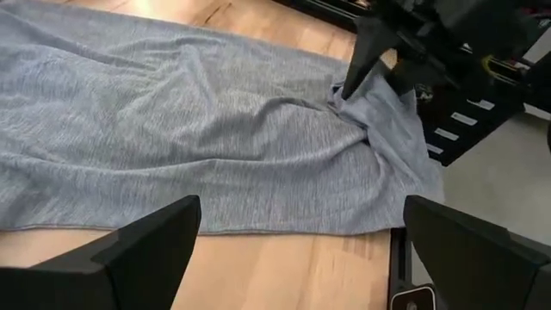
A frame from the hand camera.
How far does the camera sit from the spot at pixel [474, 287]? Estimated at 7.3 cm.
Guess how far the spot at pixel [370, 192] is from the lens. Around 27.6 cm.
Range to the spot at pixel [272, 168]? 26.3 cm, roughly.
